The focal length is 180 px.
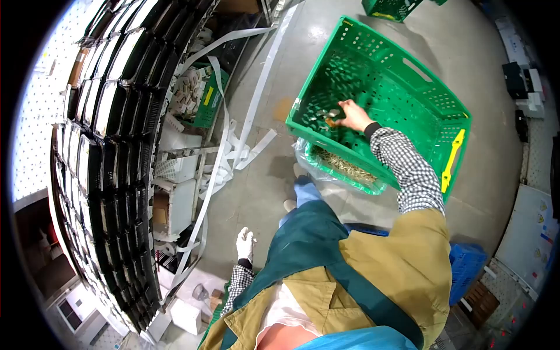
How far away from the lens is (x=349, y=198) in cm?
138.0

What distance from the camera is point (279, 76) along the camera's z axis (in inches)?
49.39

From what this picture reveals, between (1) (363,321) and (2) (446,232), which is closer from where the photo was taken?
(1) (363,321)

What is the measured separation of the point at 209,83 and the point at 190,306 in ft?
8.327

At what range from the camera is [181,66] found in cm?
51.7

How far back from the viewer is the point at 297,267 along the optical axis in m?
0.277

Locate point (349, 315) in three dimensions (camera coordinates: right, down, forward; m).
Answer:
(0.064, 0.147, 0.142)

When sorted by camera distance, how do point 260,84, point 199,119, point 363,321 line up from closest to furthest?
point 363,321, point 199,119, point 260,84

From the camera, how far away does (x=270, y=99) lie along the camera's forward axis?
4.190 ft

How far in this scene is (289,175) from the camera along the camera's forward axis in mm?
1348

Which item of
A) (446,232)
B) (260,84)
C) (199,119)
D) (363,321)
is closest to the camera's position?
(363,321)

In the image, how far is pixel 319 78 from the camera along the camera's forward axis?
1.886 feet

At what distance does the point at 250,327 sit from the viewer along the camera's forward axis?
0.568ft

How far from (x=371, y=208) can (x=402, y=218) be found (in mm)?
1243

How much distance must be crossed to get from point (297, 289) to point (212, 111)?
45.93 inches

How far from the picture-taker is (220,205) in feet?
4.695

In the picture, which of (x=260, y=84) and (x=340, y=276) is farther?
(x=260, y=84)

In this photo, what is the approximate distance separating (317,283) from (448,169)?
63.0 cm

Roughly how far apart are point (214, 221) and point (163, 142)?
2.702 feet

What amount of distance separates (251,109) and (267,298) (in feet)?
4.228

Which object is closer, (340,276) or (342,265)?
(340,276)

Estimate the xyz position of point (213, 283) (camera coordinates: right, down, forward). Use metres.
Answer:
(-0.834, 1.163, 1.615)

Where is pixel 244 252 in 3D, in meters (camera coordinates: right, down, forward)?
(-0.153, 0.252, 0.559)
